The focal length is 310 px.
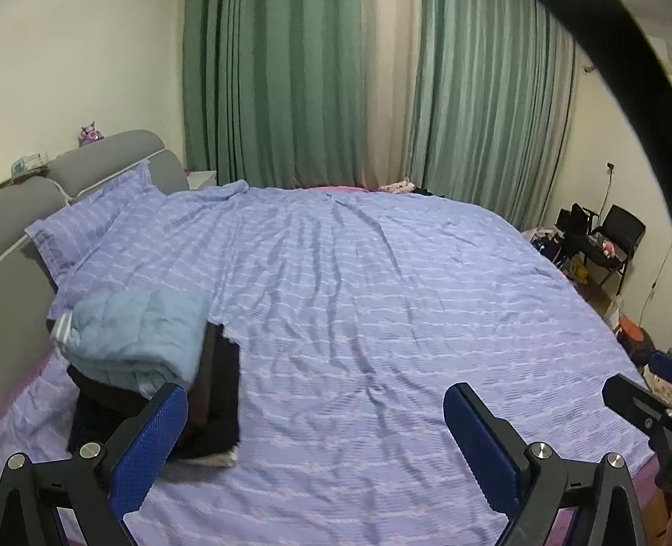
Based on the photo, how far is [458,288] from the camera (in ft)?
3.002

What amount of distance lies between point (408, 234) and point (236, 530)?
44.43 inches

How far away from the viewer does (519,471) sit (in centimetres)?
6.0

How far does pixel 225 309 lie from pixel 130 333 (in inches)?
15.38

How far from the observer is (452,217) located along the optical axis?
59.36 inches

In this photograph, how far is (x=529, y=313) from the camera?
33.70 inches

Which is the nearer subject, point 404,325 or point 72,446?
point 72,446

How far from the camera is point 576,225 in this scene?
7.027 feet

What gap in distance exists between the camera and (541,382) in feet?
2.002

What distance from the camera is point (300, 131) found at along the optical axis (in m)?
2.223

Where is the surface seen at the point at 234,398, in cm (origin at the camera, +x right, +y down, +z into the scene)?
(-17.3, 21.3, 48.1)

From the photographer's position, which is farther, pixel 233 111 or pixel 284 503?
pixel 233 111

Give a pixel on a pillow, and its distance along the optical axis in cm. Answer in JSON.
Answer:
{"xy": [82, 227], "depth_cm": 71.1}

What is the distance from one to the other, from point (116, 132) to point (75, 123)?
1.240ft

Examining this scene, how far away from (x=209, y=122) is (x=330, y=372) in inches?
87.15

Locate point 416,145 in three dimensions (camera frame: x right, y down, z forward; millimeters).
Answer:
(653, -1024, 2281)

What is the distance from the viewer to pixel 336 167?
7.912ft

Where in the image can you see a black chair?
[617,242]

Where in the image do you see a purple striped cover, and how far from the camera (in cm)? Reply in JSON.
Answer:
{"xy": [370, 308], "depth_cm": 79.5}

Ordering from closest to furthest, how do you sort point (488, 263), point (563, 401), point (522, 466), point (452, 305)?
point (522, 466)
point (563, 401)
point (452, 305)
point (488, 263)
